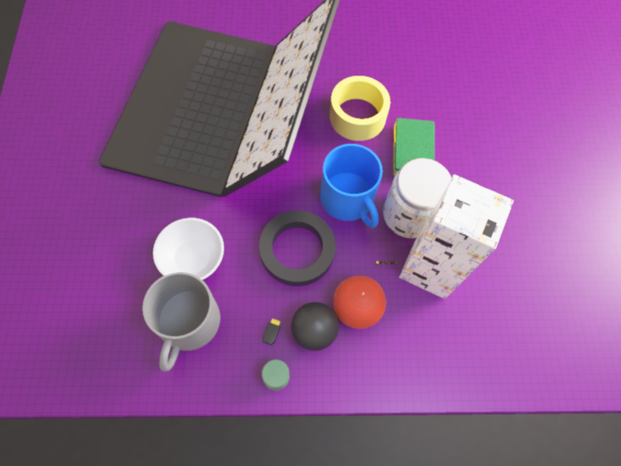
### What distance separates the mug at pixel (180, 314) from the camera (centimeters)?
76.7 cm

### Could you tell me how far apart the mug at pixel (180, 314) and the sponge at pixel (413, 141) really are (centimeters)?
45.5 cm

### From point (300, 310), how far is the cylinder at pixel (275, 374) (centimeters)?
9.0 cm

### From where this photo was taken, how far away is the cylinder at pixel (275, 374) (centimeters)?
70.7 cm

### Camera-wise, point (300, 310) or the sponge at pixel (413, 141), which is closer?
point (300, 310)

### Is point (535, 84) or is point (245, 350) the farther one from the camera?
point (535, 84)

